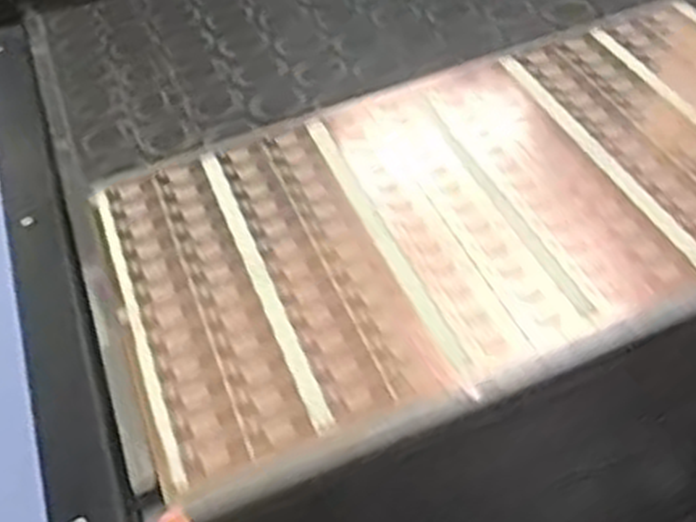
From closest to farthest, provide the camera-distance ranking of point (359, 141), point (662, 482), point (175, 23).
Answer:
1. point (662, 482)
2. point (359, 141)
3. point (175, 23)

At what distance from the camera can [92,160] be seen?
0.77 meters

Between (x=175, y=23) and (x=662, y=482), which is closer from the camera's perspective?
(x=662, y=482)

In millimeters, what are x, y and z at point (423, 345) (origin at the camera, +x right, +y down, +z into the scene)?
(46, 49, 577)

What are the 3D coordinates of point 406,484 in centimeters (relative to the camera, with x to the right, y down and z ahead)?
(3.1, 11.5, 50.7)

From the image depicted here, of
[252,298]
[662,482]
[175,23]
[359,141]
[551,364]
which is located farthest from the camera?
[175,23]

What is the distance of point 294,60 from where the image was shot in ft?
2.73

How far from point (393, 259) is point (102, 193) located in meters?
0.24

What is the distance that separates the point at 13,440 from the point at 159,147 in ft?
0.90

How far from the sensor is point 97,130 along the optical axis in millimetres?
794

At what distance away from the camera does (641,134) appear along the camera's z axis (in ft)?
2.24

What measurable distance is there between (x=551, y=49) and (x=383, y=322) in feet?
1.05

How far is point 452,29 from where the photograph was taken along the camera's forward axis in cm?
82.6

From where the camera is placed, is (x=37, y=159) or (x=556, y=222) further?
(x=37, y=159)

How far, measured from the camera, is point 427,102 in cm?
75.0

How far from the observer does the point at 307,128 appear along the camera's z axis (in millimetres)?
756

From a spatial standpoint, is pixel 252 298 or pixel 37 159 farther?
pixel 37 159

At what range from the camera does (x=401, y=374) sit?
56.4 centimetres

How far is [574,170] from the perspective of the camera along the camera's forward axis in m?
0.67

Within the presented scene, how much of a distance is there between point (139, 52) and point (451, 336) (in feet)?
1.48

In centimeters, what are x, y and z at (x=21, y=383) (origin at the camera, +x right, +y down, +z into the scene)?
(-19.2, 7.2, 61.2)

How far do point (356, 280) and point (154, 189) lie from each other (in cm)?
19.1

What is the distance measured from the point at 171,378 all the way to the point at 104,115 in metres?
0.30
